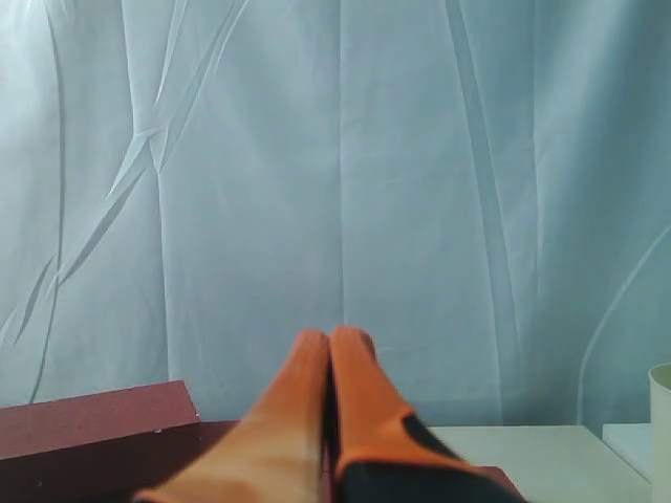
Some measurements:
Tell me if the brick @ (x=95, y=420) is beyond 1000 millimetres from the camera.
No
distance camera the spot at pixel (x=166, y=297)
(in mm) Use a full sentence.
From the lens, the spot at pixel (x=166, y=297) is about 720 millimetres away.
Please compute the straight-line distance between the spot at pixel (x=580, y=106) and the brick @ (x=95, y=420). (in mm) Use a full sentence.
The Euclidean distance from the spot at pixel (x=580, y=106) to the brick @ (x=95, y=420) measures 689 millimetres.
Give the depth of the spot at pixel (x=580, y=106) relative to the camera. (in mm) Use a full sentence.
The distance from the camera to the spot at pixel (x=580, y=106) is 697 millimetres.
